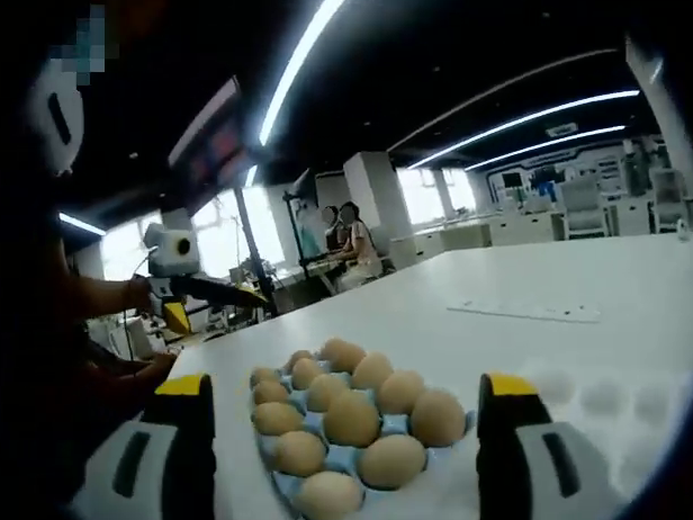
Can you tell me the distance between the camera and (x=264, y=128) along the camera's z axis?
8.321ft

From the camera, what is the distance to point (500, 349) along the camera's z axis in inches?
9.19

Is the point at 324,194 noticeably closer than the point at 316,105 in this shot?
No

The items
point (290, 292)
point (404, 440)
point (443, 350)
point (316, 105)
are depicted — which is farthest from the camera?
point (316, 105)

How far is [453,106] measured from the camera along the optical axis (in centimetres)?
293.7

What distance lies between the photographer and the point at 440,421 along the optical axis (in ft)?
0.397

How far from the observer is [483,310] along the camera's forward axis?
360 mm

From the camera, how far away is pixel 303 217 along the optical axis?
2.016 m

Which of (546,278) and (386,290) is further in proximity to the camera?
(386,290)

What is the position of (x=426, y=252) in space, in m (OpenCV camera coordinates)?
(1.178, -0.112, 3.321)

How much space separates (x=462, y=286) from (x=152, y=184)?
419.4cm

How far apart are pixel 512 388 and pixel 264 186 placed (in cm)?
510.0

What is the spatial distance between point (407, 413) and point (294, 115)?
3.385 metres

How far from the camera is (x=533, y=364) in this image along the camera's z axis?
0.581ft

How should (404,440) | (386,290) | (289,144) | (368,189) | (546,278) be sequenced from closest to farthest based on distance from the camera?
(404,440)
(546,278)
(386,290)
(289,144)
(368,189)

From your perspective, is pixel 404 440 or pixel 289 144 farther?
pixel 289 144

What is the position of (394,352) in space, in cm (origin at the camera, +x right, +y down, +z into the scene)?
(7.0, 13.6, 32.2)

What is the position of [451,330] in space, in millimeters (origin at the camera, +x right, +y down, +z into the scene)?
(165, 109, 331)

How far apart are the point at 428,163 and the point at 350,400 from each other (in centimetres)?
632.4

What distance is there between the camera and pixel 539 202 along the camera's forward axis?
5.971 ft

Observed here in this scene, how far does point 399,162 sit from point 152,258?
5.863m

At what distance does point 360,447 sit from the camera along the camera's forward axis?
12.8 centimetres

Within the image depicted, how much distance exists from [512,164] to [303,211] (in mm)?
5984
